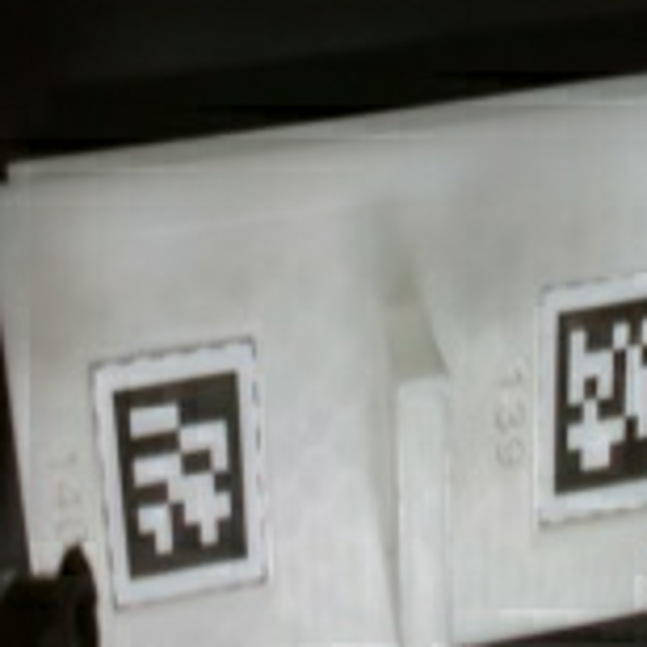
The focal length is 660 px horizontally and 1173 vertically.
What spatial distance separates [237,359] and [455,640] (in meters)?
0.05

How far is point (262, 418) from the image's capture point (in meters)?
0.11

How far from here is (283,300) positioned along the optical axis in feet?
0.35

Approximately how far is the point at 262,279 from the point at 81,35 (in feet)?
0.12

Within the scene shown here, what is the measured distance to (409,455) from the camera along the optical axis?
0.09 m

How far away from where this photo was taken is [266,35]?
4.36 inches

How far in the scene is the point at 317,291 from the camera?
0.11 m

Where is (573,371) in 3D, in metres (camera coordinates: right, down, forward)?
(0.043, 0.005, 0.114)

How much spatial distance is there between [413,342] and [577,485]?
39 millimetres

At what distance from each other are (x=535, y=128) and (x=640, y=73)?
26 millimetres

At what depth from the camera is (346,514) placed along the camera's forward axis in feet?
0.38

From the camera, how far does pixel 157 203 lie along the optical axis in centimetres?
10.4

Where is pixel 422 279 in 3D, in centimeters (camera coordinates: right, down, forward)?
(1.6, -0.4, 10.9)

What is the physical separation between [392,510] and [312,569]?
0.01 meters

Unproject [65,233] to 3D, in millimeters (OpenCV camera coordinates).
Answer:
(-40, -8, 103)

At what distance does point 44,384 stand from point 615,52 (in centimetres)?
10.2

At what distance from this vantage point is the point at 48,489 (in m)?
0.11

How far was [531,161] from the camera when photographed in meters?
0.11
